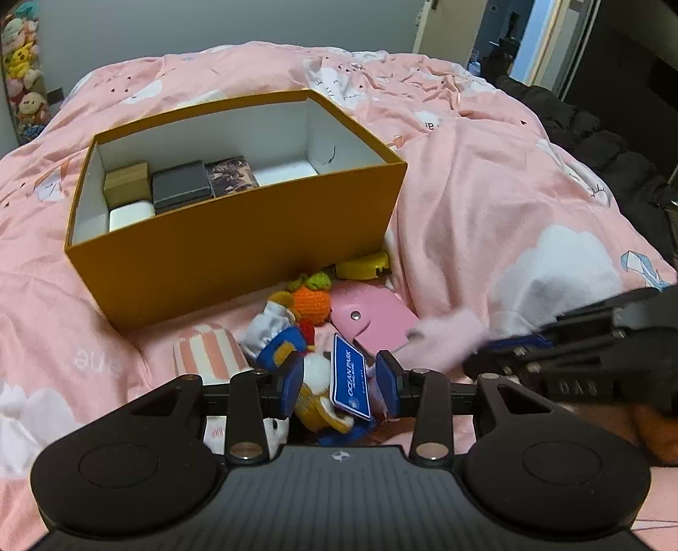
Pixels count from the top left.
how far away is the surface at x=290, y=196 from the camera in this shot
In inches, please.
9.2 inches
Is the surface at x=183, y=249 more than 3.9 inches from where the picture was taken? Yes or no?
Yes
Work out how far the surface at x=262, y=225 is from the camera's viewpoint. In inches, please.
9.5 inches
What's the camera depth reading for the surface at x=457, y=394 in inches?
3.6 inches
Give the depth of the surface at x=362, y=275 relative to the camera. In inches, please.
13.3 inches
how far away is the surface at x=132, y=136 from the camera in this shot
In inches, please.
11.4 inches
How far away from the viewer does the surface at x=495, y=159 sit in inches?
12.9 inches
